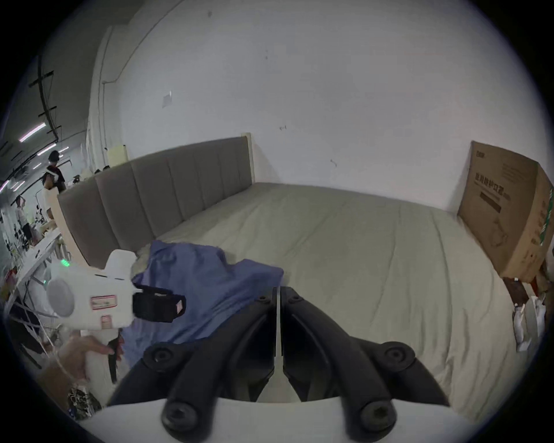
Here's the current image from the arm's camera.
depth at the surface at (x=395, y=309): 0.270m
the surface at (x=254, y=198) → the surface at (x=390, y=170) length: 0.817m
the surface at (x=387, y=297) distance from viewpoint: 0.302m
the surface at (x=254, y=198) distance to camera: 0.904m
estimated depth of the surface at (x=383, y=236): 0.512m
